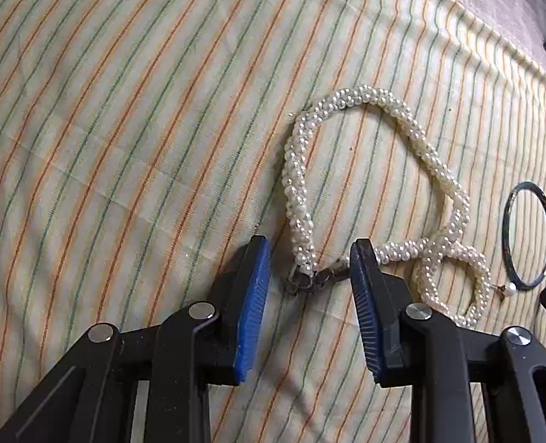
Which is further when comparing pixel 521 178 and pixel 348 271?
pixel 521 178

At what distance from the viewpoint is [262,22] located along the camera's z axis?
0.415 feet

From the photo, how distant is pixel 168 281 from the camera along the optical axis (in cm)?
11.6

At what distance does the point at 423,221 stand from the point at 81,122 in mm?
152

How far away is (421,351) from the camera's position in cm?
6.9

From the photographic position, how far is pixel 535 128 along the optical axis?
18.1cm

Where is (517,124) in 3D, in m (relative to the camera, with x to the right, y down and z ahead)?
(0.161, -0.058, 0.174)

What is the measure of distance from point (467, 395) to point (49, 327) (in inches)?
5.09

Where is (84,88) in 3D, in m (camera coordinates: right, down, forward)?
(-0.072, -0.046, 0.105)

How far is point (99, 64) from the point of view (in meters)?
0.107

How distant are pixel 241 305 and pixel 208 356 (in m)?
0.017

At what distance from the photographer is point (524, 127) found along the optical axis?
0.176 metres

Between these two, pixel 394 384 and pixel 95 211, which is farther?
pixel 95 211

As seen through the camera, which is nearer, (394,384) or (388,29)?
(394,384)

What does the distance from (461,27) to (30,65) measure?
236 mm

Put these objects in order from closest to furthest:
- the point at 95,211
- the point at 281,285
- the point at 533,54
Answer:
the point at 95,211
the point at 281,285
the point at 533,54

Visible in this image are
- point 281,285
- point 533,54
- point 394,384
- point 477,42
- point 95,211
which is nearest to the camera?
point 394,384

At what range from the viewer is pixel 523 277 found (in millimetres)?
170

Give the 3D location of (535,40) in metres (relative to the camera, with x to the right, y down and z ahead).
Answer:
(0.234, -0.152, 0.201)

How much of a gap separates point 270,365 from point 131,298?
5.8 centimetres

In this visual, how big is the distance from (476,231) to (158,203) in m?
0.155

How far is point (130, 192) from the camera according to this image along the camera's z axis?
4.41 inches

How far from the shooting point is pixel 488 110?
166 mm
